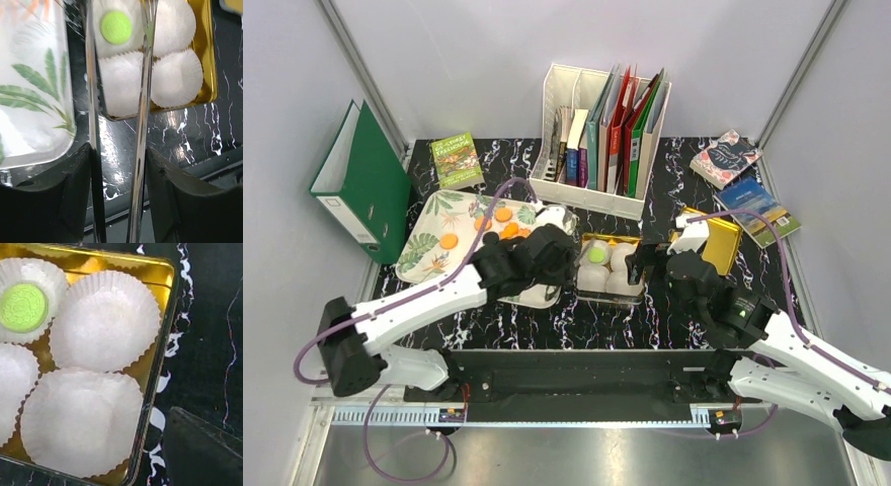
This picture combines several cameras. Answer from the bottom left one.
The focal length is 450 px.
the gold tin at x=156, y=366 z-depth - 13 in.
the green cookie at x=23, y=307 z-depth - 15 in.
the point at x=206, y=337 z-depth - 15 in.
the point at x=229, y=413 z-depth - 14 in.
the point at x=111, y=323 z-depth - 15 in.
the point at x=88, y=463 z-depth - 13 in.
